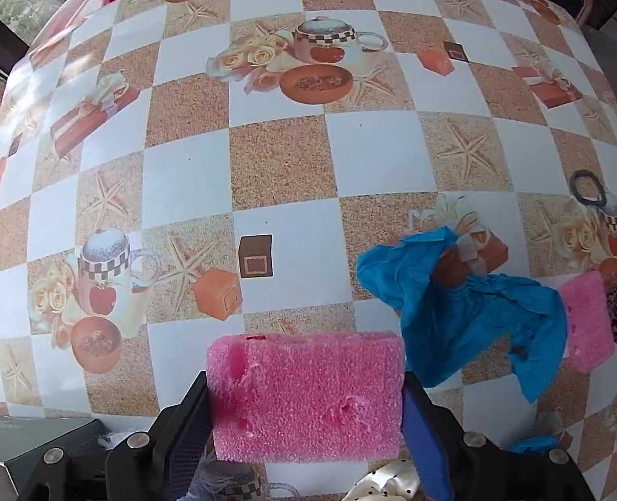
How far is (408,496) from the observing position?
0.426 ft

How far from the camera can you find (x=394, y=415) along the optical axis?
95mm

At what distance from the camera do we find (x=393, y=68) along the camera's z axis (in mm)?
211

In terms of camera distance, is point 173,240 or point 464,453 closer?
point 464,453

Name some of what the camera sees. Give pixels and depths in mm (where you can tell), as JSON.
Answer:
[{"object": "checked tablecloth", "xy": [283, 164], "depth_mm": 197}, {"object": "pink sponge", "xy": [306, 389], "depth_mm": 96}, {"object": "dark box", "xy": [7, 450]}, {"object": "crumpled blue cloth", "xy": [462, 317], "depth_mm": 161}]

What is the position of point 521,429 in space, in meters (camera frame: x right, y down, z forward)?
(0.156, 0.121, 0.160)

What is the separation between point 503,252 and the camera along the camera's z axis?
18.5 centimetres

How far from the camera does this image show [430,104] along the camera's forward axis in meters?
0.20

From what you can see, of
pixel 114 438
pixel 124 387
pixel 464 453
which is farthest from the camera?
pixel 124 387

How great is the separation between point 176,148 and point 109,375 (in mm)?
166

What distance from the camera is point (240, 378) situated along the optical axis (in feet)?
0.32

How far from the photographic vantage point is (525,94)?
8.20 inches

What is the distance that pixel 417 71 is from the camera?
0.690ft

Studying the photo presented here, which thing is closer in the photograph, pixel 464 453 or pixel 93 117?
pixel 464 453

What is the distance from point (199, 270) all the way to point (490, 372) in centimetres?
19.9

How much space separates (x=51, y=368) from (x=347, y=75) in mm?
322

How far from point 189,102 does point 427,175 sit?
179 mm

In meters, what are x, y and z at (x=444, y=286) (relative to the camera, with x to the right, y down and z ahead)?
(0.082, 0.020, 0.177)
